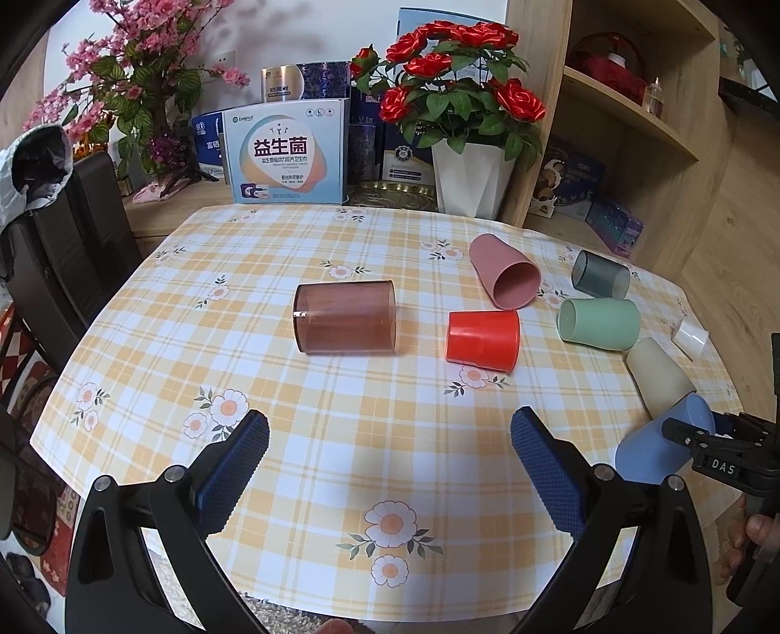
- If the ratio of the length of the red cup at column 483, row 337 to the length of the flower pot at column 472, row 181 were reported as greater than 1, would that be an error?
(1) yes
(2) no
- 1
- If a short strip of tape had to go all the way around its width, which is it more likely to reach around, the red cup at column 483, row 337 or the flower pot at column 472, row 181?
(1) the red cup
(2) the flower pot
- 1
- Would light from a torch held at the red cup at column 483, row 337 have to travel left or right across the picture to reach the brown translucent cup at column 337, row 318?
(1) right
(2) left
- 2
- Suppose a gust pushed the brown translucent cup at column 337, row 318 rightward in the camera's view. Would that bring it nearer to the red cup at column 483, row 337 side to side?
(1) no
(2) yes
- 2
